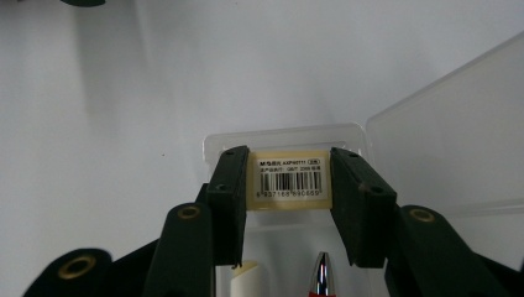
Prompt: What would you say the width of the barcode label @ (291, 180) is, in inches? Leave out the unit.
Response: 0.5

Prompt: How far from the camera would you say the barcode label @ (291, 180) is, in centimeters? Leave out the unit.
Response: 8.8

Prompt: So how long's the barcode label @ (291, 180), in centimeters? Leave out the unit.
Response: 2.4

